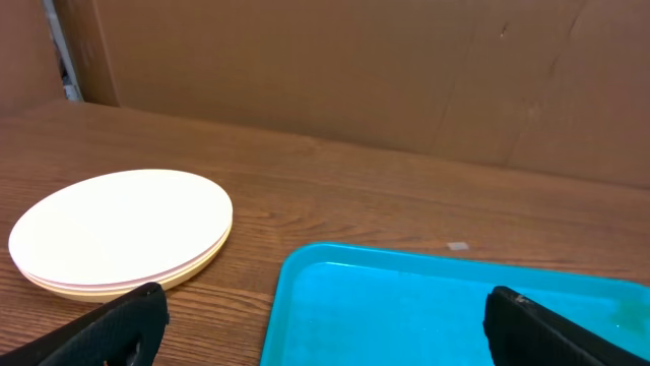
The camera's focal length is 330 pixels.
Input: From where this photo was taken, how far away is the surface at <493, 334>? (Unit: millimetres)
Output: 92 millimetres
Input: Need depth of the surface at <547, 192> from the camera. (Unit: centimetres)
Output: 54.9 centimetres
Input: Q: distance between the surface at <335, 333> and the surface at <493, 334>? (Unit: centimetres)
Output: 19.9 centimetres
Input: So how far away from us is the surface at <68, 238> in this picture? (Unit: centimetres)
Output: 31.4 centimetres
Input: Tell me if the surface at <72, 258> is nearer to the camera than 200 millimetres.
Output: no
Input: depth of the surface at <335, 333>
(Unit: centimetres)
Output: 27.0 centimetres
